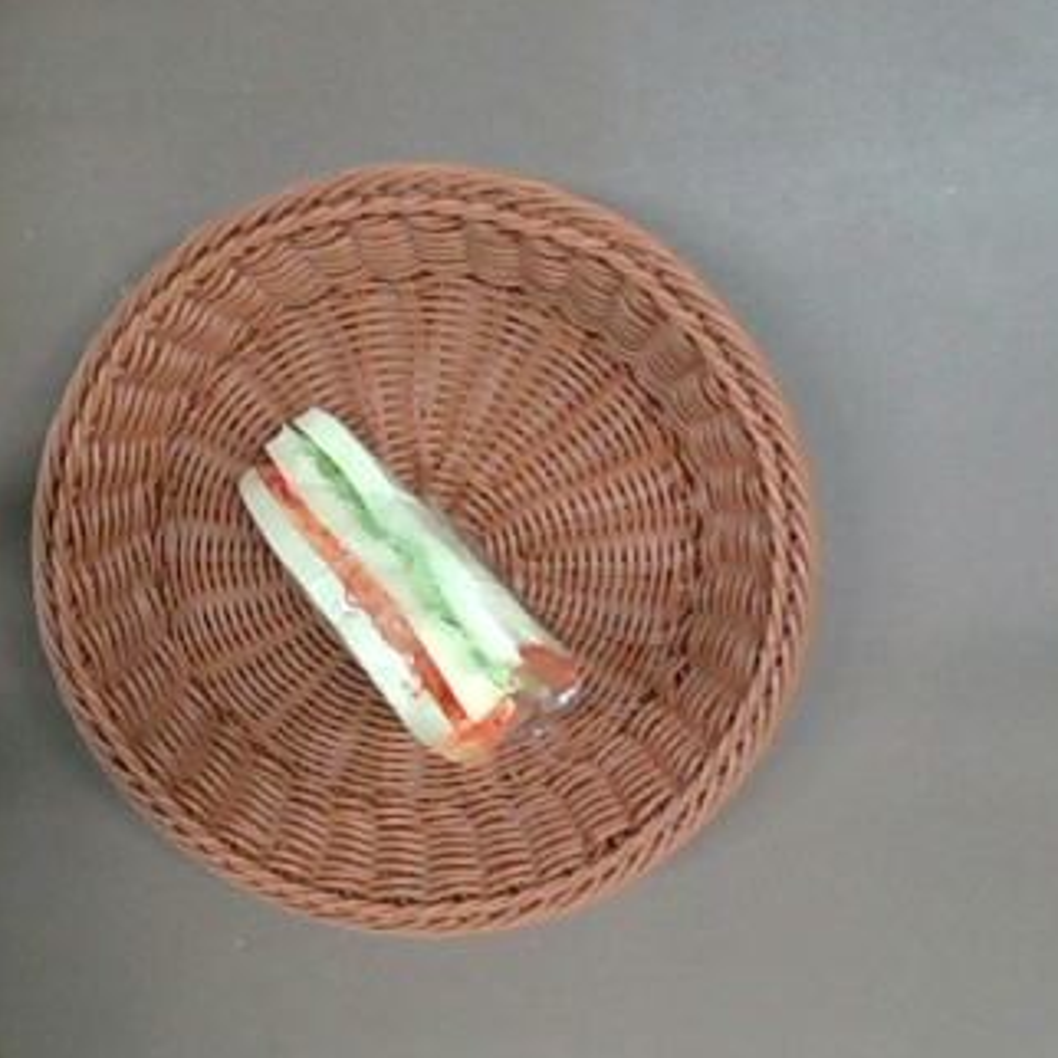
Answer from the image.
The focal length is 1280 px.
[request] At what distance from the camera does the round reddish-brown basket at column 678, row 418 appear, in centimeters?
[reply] about 48.9cm
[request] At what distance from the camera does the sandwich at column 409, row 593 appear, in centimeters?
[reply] about 43.4cm
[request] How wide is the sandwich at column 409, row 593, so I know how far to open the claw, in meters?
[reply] about 0.054m
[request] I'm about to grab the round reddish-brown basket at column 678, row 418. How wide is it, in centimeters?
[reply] about 29.2cm
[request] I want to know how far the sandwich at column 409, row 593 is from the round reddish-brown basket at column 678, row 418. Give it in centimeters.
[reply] about 13.5cm
